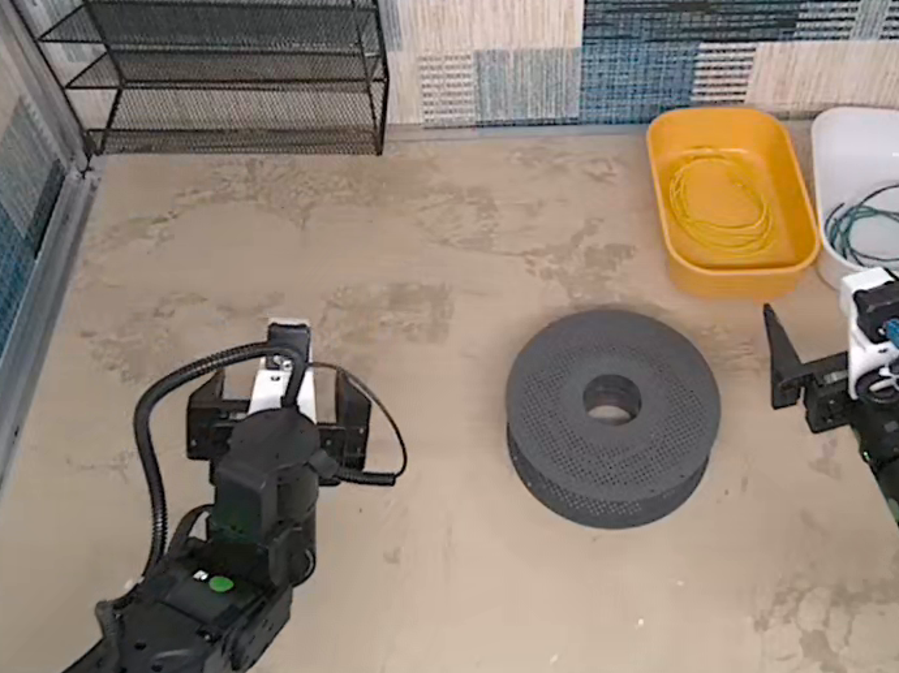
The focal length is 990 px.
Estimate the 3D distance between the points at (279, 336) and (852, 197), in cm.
71.9
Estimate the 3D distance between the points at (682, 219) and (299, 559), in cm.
61.9
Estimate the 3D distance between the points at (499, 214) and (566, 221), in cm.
7.8
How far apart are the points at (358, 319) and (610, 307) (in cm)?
27.1
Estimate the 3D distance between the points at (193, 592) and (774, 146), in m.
0.812
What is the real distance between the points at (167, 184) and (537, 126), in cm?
46.5
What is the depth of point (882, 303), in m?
0.652
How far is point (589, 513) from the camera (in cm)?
91.5
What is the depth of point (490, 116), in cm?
126.6
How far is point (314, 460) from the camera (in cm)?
64.1
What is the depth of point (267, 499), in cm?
62.1
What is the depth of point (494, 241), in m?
1.136
